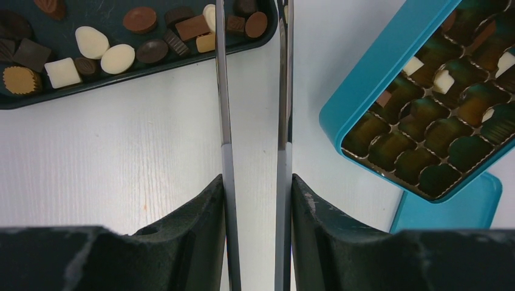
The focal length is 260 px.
Gust hitting the dark chocolate at pixel <172, 39> on its outward-facing side: would it move right or left in the photo?
right
Someone directly behind the camera, looking where it looks, wants to face the black tray at pixel <99, 14>. Should they turn right or left?
left
